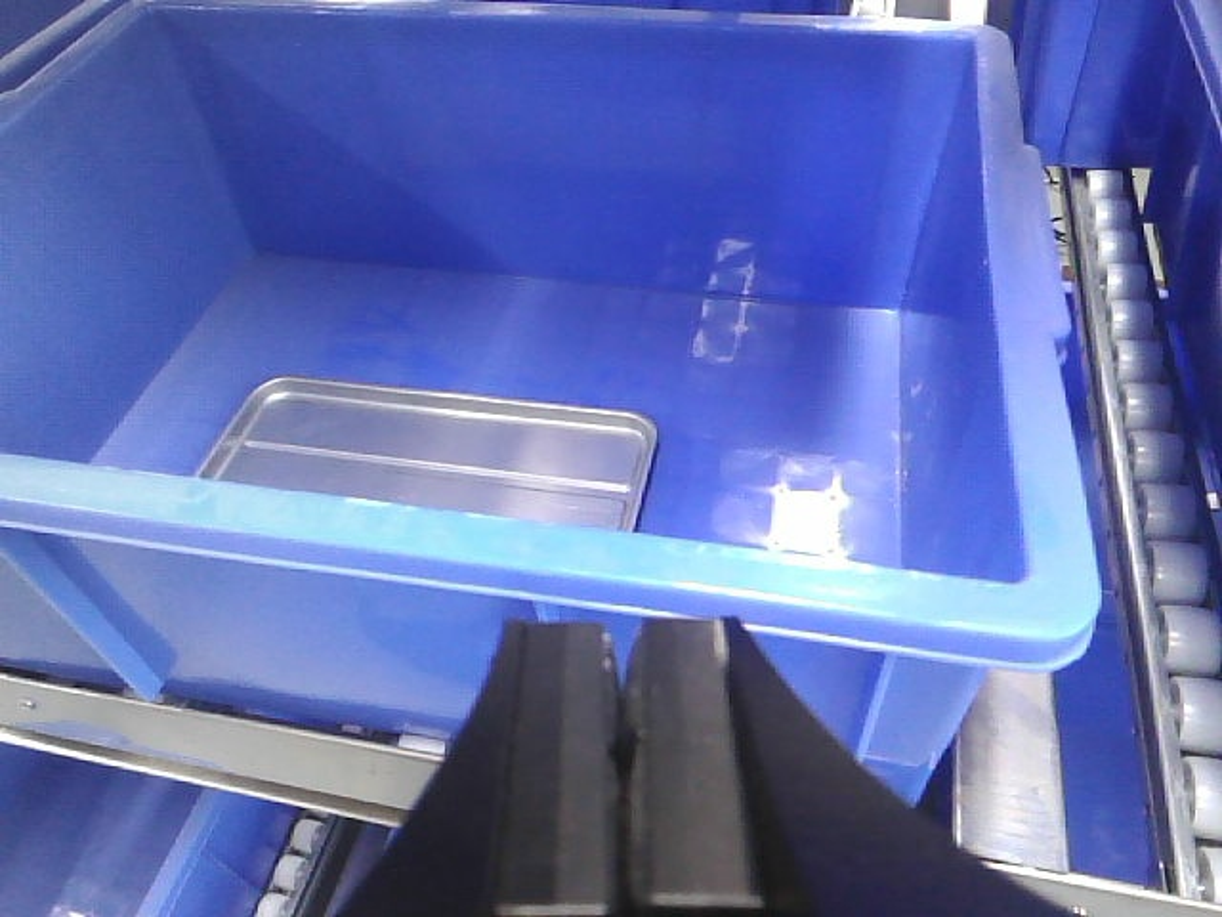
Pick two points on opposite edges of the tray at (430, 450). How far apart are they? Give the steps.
Physical span ~ 23.9 cm
Edge pixels: (229, 428), (649, 474)
Apparent span = sqrt((649 - 229)**2 + (474 - 428)**2) = 423 px
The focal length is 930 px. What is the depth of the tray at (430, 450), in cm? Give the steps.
Depth = focal length * physical span / apparent span = 930 * 23.9 / 423 = 52.5 cm
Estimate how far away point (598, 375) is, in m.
0.54
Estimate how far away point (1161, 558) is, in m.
0.44
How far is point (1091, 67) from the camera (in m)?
0.60
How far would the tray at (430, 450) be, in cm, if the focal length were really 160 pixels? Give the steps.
Depth = focal length * physical span / apparent span = 160 * 23.9 / 423 = 9.0 cm
